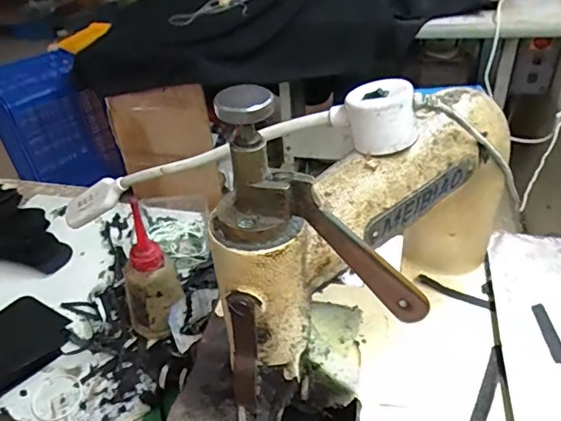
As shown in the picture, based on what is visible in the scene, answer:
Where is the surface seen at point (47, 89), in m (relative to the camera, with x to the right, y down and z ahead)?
(-0.976, -0.508, 2.001)

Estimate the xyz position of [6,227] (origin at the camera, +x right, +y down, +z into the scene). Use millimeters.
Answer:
(-384, 24, 667)

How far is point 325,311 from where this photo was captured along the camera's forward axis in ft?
1.092

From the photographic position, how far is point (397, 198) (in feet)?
0.933

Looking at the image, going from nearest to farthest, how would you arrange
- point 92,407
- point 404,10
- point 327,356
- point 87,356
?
point 327,356 → point 92,407 → point 87,356 → point 404,10

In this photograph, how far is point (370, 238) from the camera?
27.5 centimetres

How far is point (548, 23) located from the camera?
53.80 inches

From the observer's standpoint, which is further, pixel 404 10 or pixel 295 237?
pixel 404 10

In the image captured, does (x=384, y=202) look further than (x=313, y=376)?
No

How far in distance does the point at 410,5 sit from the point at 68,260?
1.302 metres

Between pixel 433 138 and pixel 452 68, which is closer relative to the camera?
pixel 433 138

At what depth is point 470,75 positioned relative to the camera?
1.664 m

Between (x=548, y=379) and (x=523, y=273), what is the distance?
3.93 inches

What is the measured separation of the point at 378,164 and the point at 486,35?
60.05 inches

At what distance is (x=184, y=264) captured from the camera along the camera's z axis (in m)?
0.646

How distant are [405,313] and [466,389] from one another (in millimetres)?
133

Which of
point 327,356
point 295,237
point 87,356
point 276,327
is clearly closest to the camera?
point 295,237

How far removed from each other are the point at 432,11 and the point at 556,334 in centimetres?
142.7

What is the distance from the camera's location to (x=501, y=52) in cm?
153.1

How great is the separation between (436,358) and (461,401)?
36mm

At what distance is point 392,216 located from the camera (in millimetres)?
283

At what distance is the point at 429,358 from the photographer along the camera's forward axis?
0.361m

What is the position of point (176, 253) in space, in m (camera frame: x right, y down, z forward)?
(-0.137, 0.056, 0.634)
